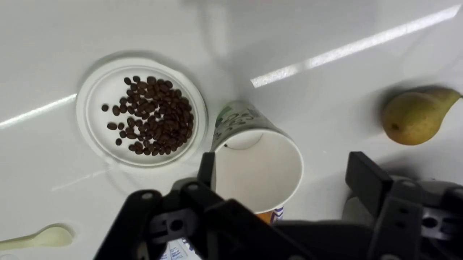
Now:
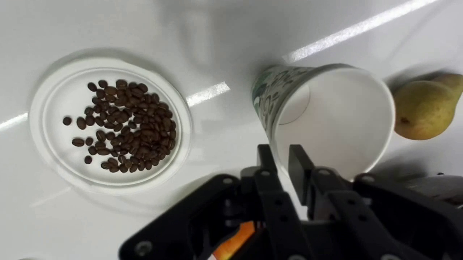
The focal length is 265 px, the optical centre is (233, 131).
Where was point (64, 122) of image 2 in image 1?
[102, 109]
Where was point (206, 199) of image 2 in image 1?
on the gripper
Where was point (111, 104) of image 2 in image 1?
[142, 96]
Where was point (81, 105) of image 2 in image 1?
[117, 96]
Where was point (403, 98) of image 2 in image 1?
[395, 106]
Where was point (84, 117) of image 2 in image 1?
[118, 105]
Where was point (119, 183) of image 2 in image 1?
[142, 163]
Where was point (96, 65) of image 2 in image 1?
[132, 64]
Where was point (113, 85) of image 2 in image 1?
[145, 80]
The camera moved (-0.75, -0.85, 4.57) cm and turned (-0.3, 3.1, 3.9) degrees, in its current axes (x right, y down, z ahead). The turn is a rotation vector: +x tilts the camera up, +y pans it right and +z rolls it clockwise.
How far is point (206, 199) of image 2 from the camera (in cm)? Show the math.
Match in image 1: it moves with the camera, so can't triangulate
Depth ≈ 10.7 cm
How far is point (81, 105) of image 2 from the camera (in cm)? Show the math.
Match in image 1: (117, 96)
Lens distortion: small
Without the rotation = (117, 96) rotated by (0.3, -3.1, -3.9) degrees = (97, 102)
Disparity in x = 97 - 81 = 16 px
Pixels from centre = 97 - 233 = -136 px
Depth = (focal length × move right - pixels from centre × move ahead) / disparity = (265 × (-0.75) - (-136) × 4.57) / 16 = (-198.75 - (-621.52)) / 16 = 422.77 / 16 = 26.4 cm
